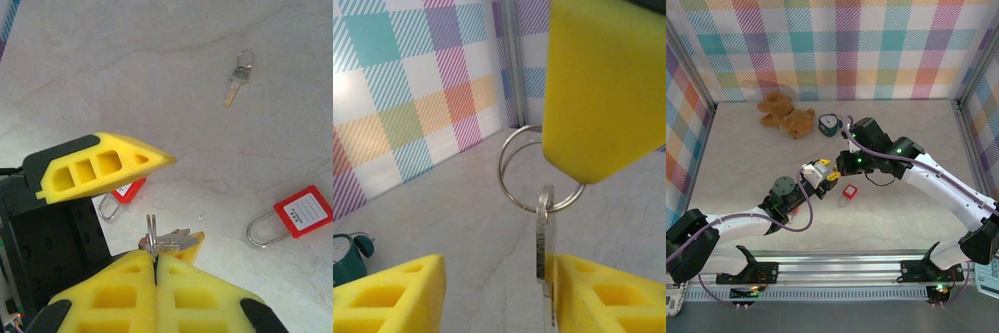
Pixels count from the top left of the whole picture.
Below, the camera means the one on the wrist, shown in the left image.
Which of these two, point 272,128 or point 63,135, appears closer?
point 272,128

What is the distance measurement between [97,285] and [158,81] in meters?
0.35

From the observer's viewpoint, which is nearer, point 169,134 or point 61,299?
point 61,299

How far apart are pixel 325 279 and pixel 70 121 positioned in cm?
40.7

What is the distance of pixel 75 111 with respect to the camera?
1.460 feet

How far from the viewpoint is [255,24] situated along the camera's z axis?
337mm

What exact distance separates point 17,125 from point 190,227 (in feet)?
1.27

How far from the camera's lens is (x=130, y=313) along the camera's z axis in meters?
0.06

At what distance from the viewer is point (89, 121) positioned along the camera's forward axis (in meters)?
0.43

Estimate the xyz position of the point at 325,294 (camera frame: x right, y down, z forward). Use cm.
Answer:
(16.0, 12.9, 28.0)

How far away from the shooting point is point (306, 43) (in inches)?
12.27

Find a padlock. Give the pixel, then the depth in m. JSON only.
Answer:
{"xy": [296, 216], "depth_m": 0.280}

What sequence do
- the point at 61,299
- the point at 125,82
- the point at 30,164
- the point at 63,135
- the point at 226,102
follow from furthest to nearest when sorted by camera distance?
1. the point at 63,135
2. the point at 125,82
3. the point at 226,102
4. the point at 30,164
5. the point at 61,299

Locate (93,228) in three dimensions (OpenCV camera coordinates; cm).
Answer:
(-4.8, 4.0, 17.5)

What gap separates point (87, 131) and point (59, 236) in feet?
0.99

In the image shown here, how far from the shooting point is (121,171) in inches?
4.91

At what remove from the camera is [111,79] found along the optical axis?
1.378ft

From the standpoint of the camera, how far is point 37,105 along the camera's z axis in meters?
0.48
